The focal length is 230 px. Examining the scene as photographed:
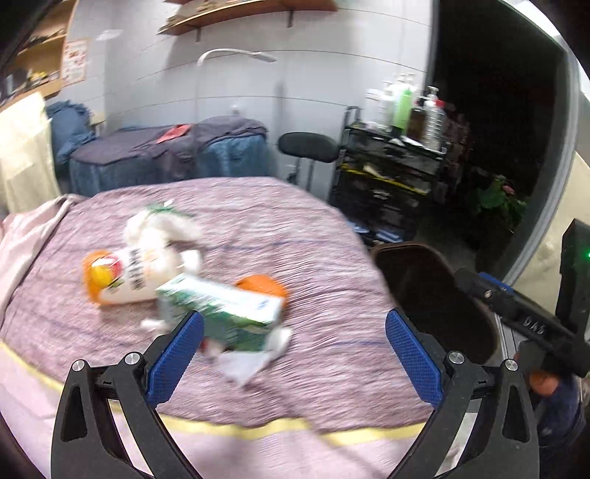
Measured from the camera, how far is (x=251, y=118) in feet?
3.903

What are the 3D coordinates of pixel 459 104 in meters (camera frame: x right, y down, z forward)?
(1.932, -1.693, 1.749)

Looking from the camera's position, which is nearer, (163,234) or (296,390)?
(296,390)

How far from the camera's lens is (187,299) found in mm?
186

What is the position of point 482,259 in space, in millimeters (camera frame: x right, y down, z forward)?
(1681, 115, 1528)

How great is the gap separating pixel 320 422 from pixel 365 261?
0.709 feet

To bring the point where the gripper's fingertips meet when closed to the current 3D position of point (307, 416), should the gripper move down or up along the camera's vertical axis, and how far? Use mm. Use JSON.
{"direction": "down", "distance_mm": 84}

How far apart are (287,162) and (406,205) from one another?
0.793 m

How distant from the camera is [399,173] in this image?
652 mm

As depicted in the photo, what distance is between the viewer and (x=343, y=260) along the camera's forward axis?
284 mm

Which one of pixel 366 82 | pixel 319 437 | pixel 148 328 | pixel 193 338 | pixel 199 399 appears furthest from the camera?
pixel 366 82

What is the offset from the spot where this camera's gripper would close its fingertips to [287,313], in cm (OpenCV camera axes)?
(-1.0, 3.8, 11.2)

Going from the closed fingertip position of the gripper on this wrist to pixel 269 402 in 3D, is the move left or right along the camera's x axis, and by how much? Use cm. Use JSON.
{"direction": "left", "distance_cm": 2.1}

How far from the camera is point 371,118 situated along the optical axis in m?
0.720

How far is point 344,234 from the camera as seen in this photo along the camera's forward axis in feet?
1.096

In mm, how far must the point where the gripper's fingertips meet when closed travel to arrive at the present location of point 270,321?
59

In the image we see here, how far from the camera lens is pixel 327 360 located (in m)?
0.176

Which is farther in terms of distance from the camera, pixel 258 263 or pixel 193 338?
pixel 258 263

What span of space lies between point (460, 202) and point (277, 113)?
2670mm

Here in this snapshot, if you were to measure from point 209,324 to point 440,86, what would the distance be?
308.1 centimetres

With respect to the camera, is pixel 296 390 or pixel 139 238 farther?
pixel 139 238

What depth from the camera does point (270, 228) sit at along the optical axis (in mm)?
316

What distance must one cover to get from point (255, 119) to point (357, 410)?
4.590 feet

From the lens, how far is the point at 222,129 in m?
0.847

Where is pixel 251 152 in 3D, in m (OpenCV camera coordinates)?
(-0.205, -0.434, 0.959)

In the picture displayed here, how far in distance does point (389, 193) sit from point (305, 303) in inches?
23.76

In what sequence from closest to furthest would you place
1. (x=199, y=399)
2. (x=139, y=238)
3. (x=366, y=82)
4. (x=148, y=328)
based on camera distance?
(x=199, y=399) < (x=148, y=328) < (x=139, y=238) < (x=366, y=82)
